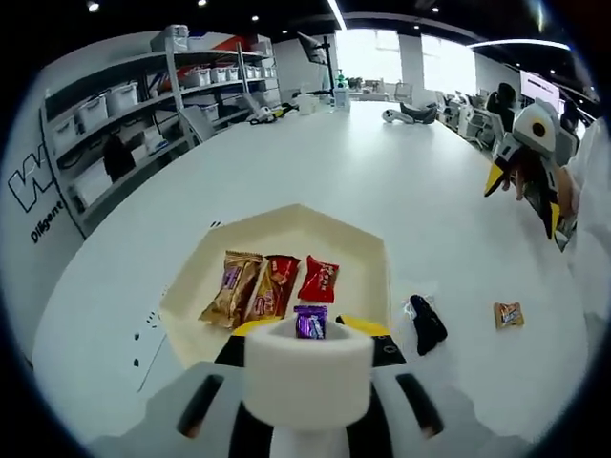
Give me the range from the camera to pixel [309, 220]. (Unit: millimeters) Somewhere near 224 mm.
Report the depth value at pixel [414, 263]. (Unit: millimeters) It's roughly 188 mm from the lens.
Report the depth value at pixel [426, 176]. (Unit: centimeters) That's 32.4 cm.
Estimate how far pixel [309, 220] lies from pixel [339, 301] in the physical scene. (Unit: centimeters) Just about 9.6 cm.
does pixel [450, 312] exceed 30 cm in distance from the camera Nope.
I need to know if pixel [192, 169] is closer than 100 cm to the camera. Yep.
